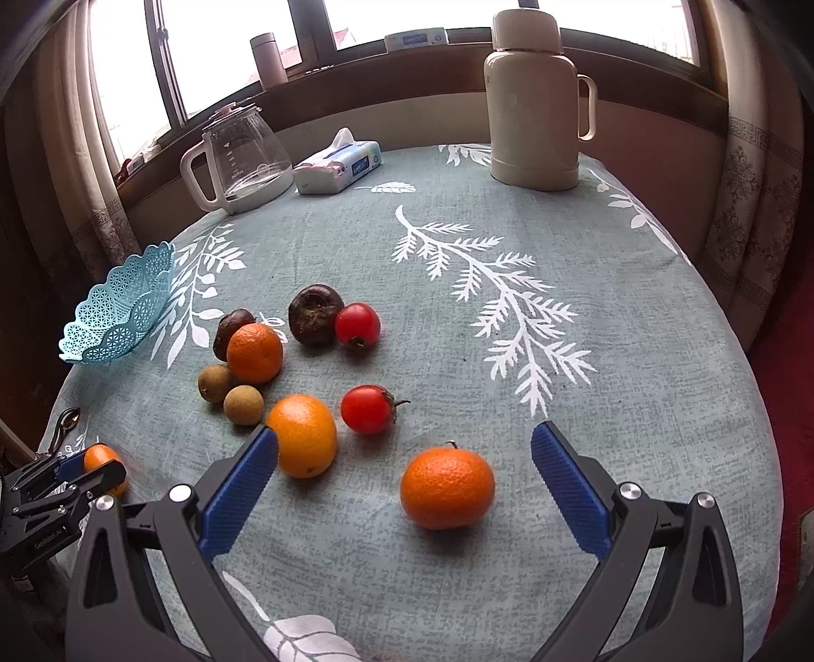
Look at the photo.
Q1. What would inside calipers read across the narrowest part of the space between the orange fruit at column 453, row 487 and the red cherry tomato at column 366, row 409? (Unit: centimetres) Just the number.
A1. 3

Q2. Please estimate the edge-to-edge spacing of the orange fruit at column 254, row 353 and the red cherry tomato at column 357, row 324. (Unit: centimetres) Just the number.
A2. 4

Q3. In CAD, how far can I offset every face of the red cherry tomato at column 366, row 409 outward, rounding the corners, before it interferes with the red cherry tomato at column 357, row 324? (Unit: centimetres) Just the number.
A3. 4

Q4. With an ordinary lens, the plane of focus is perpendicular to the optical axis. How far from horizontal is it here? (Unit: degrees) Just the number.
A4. 45

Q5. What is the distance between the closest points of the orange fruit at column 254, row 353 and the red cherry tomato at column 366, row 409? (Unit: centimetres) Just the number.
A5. 6

